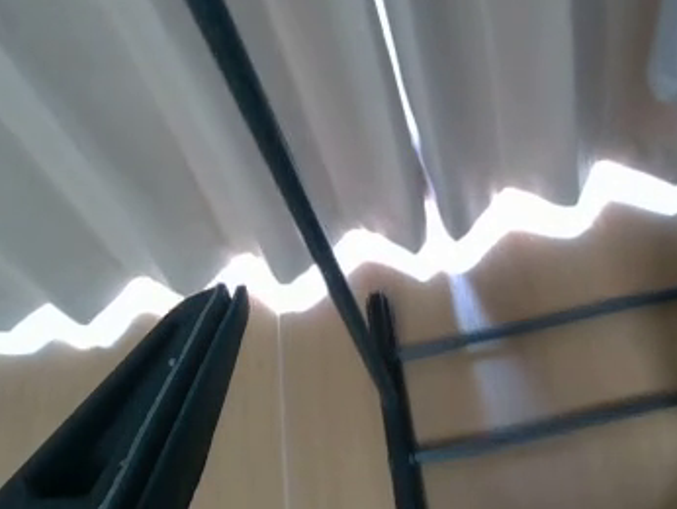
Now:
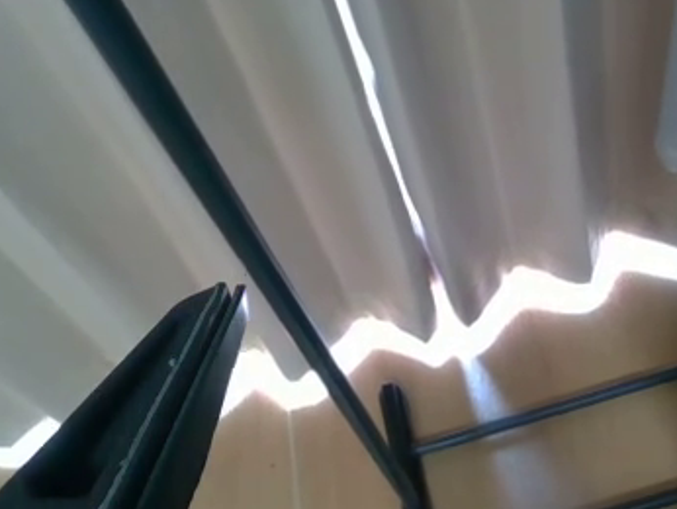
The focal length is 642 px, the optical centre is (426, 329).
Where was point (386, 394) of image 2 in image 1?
[373, 302]
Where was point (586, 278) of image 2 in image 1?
[572, 202]
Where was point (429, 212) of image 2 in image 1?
[428, 129]
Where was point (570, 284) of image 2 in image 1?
[557, 207]
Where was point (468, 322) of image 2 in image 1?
[457, 236]
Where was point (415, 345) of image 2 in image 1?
[405, 257]
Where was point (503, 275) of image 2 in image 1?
[493, 194]
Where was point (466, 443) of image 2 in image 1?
[447, 352]
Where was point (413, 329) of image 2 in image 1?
[404, 241]
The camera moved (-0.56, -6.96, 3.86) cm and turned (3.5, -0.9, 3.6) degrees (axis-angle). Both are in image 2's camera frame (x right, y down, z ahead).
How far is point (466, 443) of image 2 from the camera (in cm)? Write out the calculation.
Match in image 1: (447, 352)
Lens distortion: small
With the camera's turn undone = (447, 352) rotated by (-3.5, 0.9, -3.6) degrees = (460, 390)
Shift in y = 390 - 443 = -53 px
Pixels from centre = 390 - 329 = 61 px
Depth = (focal length * move down - pixels from centre * move ahead) / shift = (642 * (-6.96) - 61 * 3.86) / (-53) = (-4468.32 - 235.46) / (-53) = -4703.78 / (-53) = 88.8 cm
